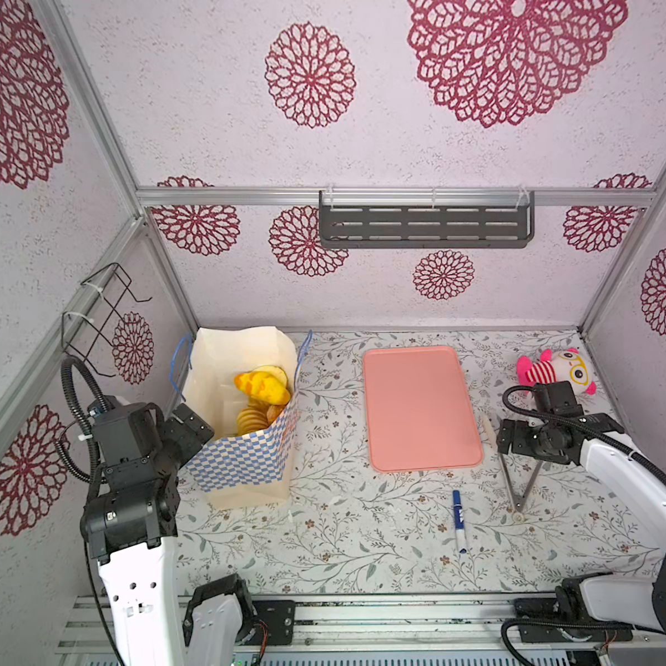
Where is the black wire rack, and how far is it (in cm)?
(109, 289), 82.9 cm
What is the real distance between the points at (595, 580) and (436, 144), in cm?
86.7
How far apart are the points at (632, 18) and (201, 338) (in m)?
0.982
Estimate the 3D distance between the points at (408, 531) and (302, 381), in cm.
48.6
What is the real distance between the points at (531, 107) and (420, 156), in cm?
23.2
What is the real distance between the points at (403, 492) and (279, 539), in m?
0.280
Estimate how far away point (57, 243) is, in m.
0.733
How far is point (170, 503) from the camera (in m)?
0.456
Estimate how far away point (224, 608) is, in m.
0.617
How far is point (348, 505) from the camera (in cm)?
90.3
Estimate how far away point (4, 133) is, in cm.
62.8
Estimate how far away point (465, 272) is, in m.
1.146
